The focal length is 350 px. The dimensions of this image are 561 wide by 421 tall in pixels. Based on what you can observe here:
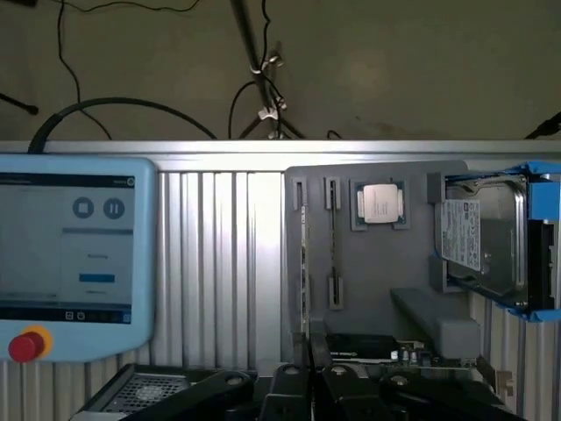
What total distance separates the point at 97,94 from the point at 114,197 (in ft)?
3.598

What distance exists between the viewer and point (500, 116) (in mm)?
1228

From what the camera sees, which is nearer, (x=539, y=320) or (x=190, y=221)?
(x=539, y=320)

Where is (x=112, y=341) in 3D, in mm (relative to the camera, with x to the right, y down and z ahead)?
(-183, 140, 375)

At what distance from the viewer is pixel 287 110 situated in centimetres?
124.4

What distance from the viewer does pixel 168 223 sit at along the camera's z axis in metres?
0.409

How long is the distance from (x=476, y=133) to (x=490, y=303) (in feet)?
3.365

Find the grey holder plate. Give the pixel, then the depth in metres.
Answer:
(368, 281), 0.397 metres

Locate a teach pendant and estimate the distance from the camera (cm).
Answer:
[75, 254], 38.0 cm

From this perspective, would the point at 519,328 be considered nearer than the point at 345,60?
Yes

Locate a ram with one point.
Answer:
(305, 264)

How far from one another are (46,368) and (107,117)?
106.4 cm

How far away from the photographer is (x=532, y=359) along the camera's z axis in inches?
15.75

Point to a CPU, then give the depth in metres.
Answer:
[381, 203], 0.380 metres

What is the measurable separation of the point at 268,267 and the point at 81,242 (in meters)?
0.211

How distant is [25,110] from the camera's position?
1268 millimetres

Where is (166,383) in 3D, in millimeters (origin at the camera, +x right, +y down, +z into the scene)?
(-128, 193, 390)

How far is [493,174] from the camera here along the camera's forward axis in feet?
0.929

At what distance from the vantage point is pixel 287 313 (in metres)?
0.406

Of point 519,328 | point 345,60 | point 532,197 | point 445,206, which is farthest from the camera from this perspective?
point 345,60

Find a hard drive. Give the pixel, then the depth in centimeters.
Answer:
(486, 236), 28.6 centimeters

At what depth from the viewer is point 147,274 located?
0.378m
